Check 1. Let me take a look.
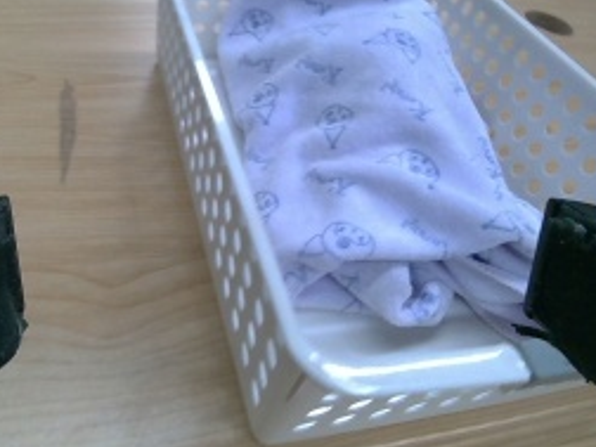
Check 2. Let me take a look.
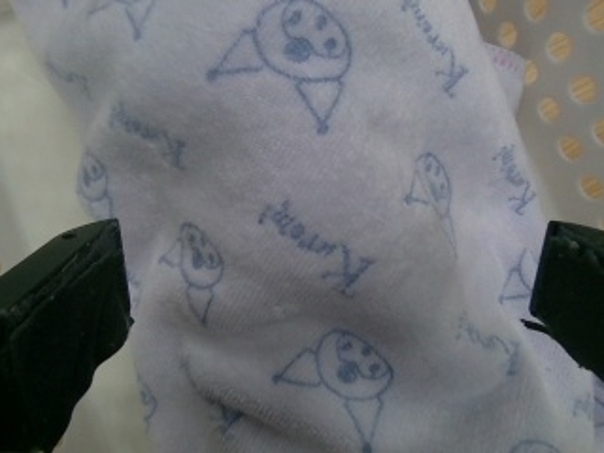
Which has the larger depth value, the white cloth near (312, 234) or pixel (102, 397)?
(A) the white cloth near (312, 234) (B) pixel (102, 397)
(B)

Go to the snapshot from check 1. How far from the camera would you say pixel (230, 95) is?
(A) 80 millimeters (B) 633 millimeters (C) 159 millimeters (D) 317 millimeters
(D)

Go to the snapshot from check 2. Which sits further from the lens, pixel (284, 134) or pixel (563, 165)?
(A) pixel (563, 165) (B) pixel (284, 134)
(A)

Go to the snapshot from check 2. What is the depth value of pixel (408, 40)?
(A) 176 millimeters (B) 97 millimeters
(B)

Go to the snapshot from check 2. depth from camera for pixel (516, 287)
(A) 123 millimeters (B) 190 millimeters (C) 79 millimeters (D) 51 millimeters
(A)

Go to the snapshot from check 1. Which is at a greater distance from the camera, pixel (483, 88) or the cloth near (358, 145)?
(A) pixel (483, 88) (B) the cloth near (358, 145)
(A)

